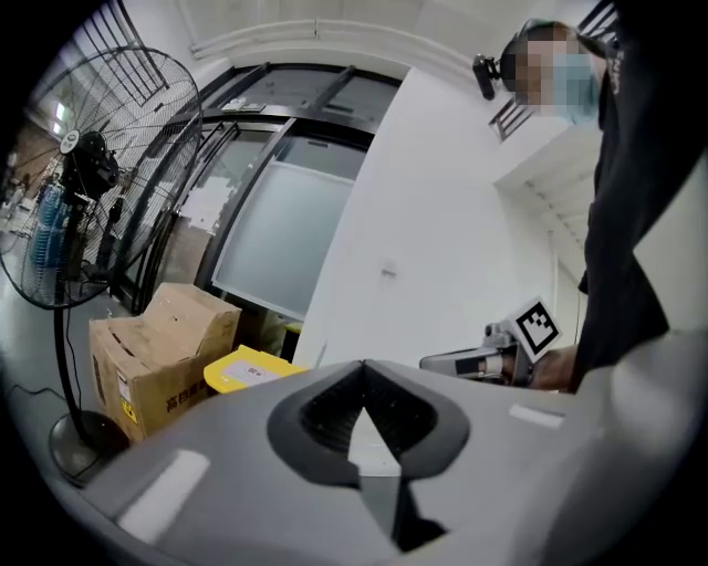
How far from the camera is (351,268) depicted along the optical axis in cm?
92.6

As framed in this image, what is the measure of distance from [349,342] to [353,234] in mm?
602

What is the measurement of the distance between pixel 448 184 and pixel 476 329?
1.103 m

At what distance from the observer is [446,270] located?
3.307ft

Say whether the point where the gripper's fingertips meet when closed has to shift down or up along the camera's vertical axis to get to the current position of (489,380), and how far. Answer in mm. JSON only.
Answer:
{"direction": "down", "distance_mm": 69}

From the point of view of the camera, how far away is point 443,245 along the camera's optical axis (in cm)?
102.1

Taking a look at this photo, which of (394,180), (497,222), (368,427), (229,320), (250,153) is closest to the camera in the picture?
(368,427)

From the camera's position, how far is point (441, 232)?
1030mm

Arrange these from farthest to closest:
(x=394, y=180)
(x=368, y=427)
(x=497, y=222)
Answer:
(x=497, y=222)
(x=394, y=180)
(x=368, y=427)

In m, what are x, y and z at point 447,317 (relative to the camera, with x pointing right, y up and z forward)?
(0.572, -0.230, 0.979)

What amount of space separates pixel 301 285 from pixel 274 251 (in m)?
0.350

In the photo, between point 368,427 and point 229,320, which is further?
point 229,320

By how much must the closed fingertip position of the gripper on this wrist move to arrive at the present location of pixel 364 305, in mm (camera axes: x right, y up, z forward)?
(31, -79, 808)

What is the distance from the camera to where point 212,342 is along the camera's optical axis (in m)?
0.692

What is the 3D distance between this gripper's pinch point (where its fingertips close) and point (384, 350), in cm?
88.1

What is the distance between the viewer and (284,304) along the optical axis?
46.97 inches

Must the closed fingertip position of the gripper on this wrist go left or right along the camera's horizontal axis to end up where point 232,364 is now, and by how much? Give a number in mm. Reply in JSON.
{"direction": "left", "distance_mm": 527}

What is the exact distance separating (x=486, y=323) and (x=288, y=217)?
172.9 centimetres

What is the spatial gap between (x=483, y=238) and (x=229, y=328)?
1.862 metres

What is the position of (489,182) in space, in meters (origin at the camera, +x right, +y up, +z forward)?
(1.219, 0.917, 1.171)

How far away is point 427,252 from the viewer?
1.001 m

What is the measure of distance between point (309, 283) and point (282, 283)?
0.207 m

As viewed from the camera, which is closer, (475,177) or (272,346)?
(475,177)

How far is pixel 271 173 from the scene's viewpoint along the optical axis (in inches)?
50.27

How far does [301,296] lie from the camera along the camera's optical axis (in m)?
1.210

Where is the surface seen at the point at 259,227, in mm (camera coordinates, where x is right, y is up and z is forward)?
(-804, 449, 1220)

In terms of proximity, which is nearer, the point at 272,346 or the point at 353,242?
the point at 353,242
